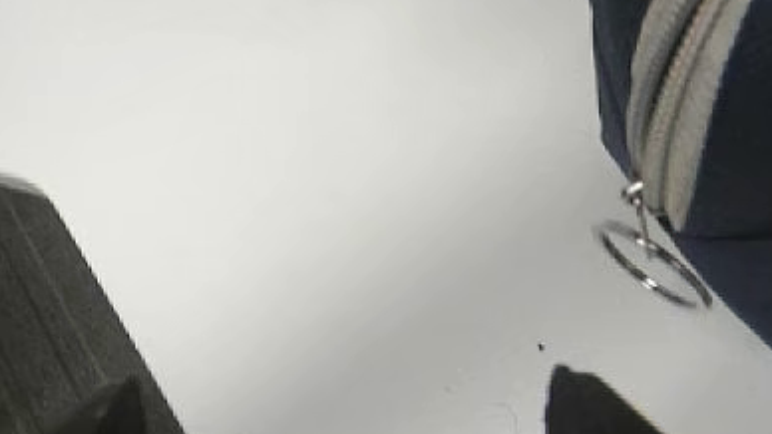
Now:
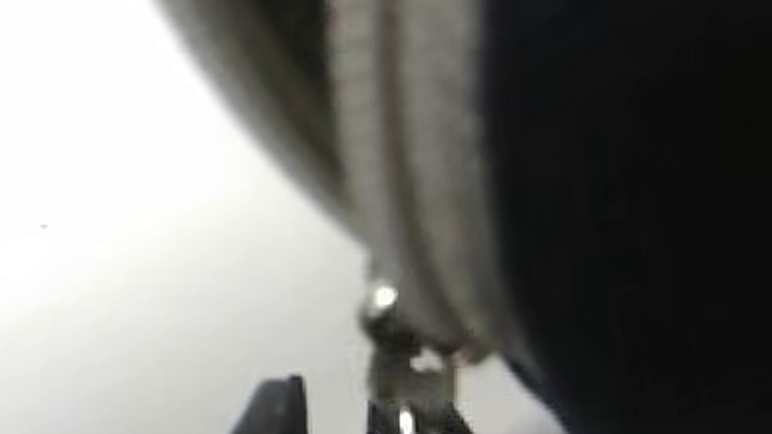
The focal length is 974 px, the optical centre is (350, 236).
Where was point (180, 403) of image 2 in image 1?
[395, 310]
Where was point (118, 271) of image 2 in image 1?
[327, 237]
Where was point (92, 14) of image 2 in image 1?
[256, 70]
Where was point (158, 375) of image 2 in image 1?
[375, 296]
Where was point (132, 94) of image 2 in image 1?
[303, 120]
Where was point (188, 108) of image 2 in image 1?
[348, 124]
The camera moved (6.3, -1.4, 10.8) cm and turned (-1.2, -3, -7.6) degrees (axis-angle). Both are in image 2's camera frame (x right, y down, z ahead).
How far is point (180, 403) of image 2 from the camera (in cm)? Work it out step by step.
Same point in image 1: (395, 310)
Lens distortion: small
Corrected for the turn = (395, 310) rotated by (1.2, 3, 7.6) degrees = (437, 298)
Parallax in x = 437 − 180 = 257 px
Pixels from centre = 437 − 350 = 87 px
Depth = (focal length × move right − pixels from centre × move ahead) / parallax = (974 × 6.3 − 87 × 10.8) / 257 = (6136.2 − 939.6) / 257 = 5196.6 / 257 = 20.2 cm
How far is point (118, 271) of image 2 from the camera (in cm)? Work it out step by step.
Same point in image 1: (327, 237)
Lens distortion: small
Corrected for the turn = (327, 237) rotated by (1.2, 3, 7.6) degrees = (379, 217)
Parallax in x = 379 − 118 = 261 px
Pixels from centre = 379 − 350 = 29 px
Depth = (focal length × move right − pixels from centre × move ahead) / parallax = (974 × 6.3 − 29 × 10.8) / 261 = (6136.2 − 313.2) / 261 = 5823 / 261 = 22.3 cm
